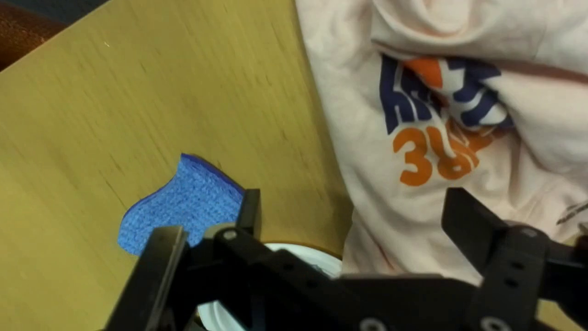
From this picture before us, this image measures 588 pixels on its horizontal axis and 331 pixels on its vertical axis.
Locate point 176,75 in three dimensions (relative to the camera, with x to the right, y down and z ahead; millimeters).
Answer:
(-87, -67, 249)

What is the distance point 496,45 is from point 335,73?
0.100 metres

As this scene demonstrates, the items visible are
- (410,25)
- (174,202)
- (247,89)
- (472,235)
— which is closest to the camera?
(472,235)

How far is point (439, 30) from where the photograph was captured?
0.209m

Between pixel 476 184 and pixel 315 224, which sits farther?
pixel 315 224

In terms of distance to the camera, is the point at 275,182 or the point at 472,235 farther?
the point at 275,182

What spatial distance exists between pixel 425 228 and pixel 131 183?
0.828ft

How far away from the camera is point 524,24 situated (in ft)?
0.655

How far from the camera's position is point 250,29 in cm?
22.8

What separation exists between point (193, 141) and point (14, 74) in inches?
5.91

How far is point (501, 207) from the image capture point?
10.05 inches

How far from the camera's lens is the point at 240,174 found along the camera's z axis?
277 millimetres

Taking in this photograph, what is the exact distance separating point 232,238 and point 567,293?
0.105 meters

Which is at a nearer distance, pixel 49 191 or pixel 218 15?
pixel 218 15

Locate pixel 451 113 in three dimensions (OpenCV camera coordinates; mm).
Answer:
(108, -36, 232)

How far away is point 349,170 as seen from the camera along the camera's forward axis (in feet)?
0.852

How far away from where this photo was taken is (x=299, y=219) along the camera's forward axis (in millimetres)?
286

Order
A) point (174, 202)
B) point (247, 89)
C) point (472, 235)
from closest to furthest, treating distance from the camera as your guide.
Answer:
point (472, 235) < point (247, 89) < point (174, 202)

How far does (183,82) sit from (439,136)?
0.620ft

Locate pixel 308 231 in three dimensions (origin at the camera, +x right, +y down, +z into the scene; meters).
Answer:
(0.012, 0.056, 0.291)

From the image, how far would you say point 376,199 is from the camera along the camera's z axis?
26.8 centimetres

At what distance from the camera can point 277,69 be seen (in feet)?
0.774

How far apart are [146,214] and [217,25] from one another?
0.163m
